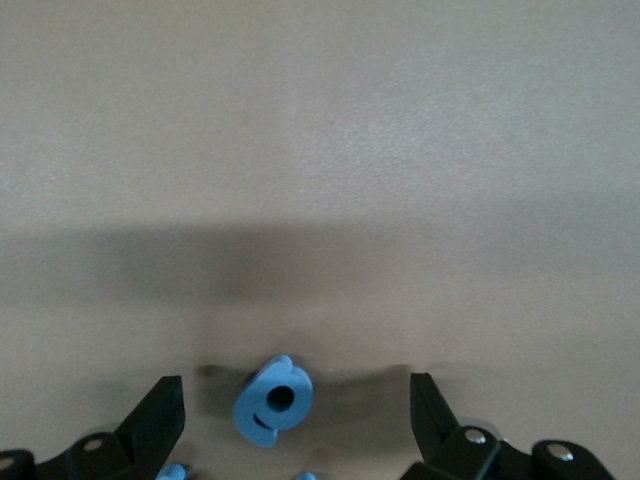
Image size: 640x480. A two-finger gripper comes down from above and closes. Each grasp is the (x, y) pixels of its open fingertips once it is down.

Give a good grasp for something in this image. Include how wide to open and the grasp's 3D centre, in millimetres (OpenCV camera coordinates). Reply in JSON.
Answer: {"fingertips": [[230, 358], [314, 438]], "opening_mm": 47, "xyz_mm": [-19, 62, 153]}

